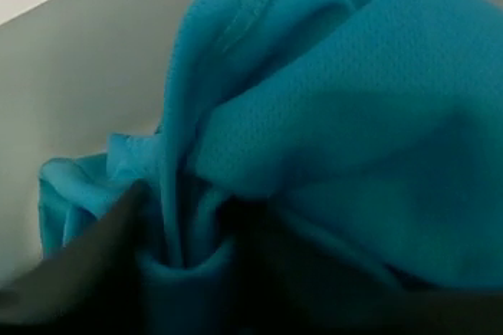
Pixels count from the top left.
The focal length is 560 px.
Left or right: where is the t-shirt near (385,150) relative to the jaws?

Right

